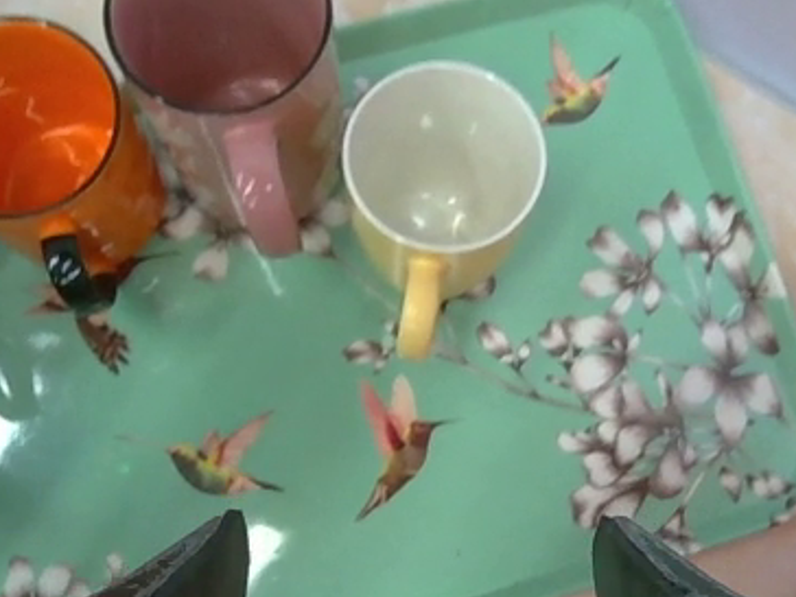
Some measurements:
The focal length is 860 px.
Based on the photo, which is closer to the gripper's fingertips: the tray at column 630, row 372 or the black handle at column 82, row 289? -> black handle
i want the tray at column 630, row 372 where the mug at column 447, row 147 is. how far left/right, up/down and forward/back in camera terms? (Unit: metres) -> 0.093 to the left, 0.102 up and 0.041 back
